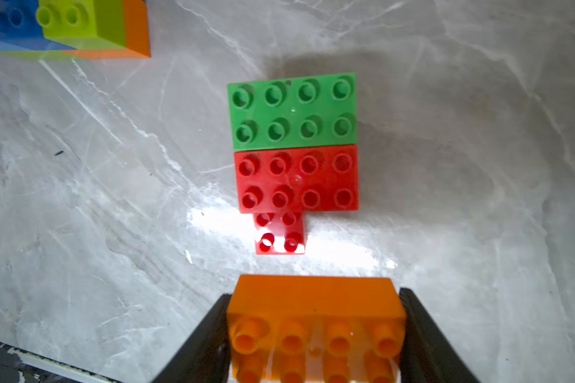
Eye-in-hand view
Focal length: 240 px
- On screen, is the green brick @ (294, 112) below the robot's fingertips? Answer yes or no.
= No
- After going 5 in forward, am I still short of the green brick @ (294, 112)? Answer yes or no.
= No
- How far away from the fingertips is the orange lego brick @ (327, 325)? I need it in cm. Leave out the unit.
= 1.6
